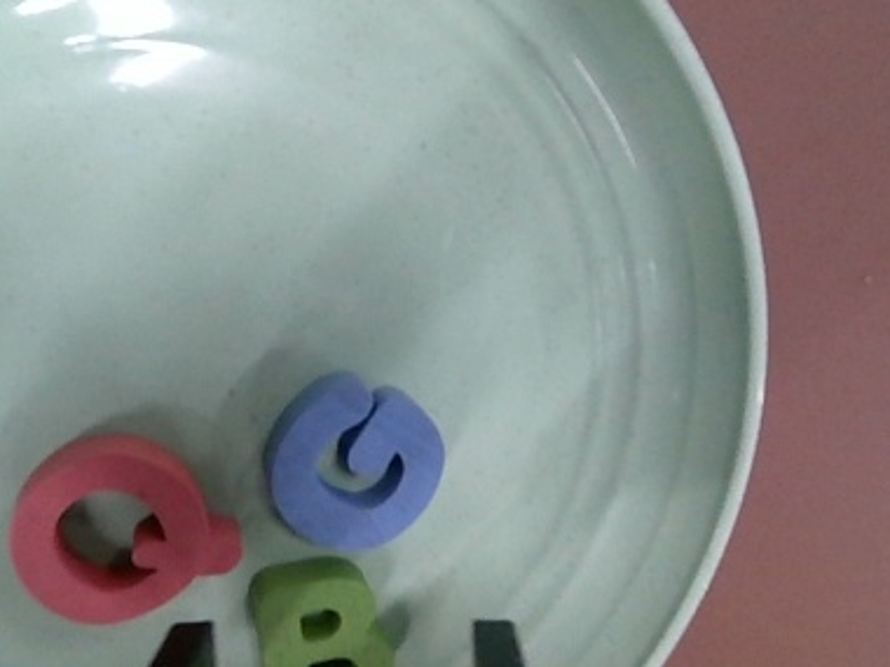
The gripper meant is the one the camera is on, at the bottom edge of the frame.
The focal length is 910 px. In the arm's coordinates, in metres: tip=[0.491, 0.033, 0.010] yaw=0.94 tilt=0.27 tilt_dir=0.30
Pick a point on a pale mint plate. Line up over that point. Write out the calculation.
Pale mint plate: pixel (132, 99)
Going straight down, the gripper lands at: (335, 643)
Offset right in the picture ≈ -0.027 m
Offset up in the picture ≈ 0.100 m
Picture right, in the arm's axes = (cos(yaw), sin(yaw)) = (cos(0.94), sin(0.94)) = (0.590, 0.808)
Picture up, in the arm's axes = (-sin(yaw), cos(yaw)) = (-0.808, 0.590)
Move = offset right × picture right + offset up × picture up = -0.027 × (0.590, 0.808) + 0.100 × (-0.808, 0.590) = (-0.097, 0.037) m
Target = tip + move = (0.491, 0.033) + (-0.097, 0.037) = (0.394, 0.070) m
Distance to move = √((-0.097)² + 0.037²) = 0.104 m
Lined up before moving (within 0.02 m)? 0.104 ≥ 0.02, so no
